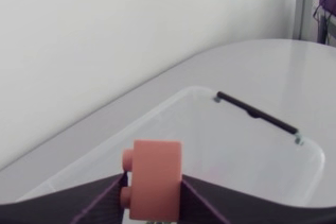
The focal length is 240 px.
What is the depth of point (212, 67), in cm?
66.6
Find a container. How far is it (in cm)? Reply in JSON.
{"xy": [276, 154], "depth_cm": 24.0}
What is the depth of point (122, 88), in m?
0.63
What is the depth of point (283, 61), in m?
0.64
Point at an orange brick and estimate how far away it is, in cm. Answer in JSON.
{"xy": [154, 181], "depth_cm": 9.7}
